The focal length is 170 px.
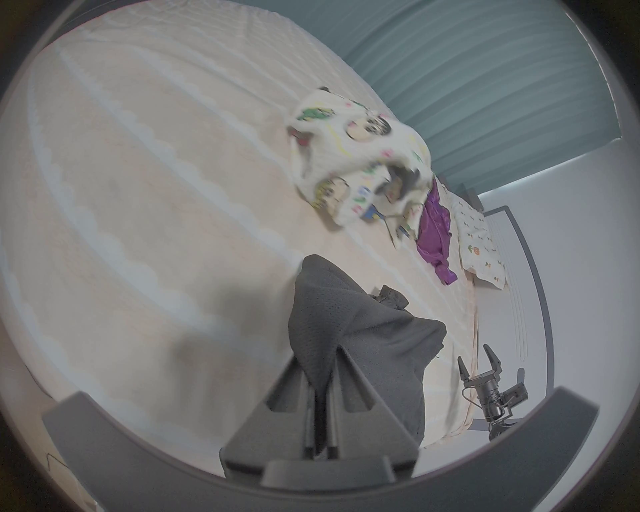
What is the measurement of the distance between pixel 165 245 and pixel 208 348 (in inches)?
2.73

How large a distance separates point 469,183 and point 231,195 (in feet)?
6.50

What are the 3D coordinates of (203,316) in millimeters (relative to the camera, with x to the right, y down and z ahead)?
(-72, 37, 92)

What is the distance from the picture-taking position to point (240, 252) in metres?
0.12

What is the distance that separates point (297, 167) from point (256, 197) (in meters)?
0.06

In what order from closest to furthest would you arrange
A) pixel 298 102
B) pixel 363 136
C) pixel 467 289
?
1. pixel 363 136
2. pixel 298 102
3. pixel 467 289

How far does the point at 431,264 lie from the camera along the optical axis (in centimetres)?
38.9

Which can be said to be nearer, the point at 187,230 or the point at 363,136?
the point at 187,230

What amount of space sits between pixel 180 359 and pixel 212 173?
0.435 feet

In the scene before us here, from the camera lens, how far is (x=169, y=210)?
91 mm

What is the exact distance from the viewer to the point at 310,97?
172 mm

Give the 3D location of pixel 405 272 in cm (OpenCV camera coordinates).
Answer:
(14.8, 2.8, 27.8)

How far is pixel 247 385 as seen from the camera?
95 mm

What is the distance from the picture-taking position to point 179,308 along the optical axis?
0.08 meters

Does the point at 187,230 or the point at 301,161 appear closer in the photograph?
the point at 187,230

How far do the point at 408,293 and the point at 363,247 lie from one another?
0.13 meters

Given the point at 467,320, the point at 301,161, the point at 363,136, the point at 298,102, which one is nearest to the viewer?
the point at 363,136

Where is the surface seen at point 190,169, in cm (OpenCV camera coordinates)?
(-9.8, -6.6, 10.4)

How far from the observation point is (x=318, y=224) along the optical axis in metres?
0.18

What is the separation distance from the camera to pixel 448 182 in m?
1.34

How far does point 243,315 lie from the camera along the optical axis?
0.358 ft

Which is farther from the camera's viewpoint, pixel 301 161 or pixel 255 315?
pixel 301 161

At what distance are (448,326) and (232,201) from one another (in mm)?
568
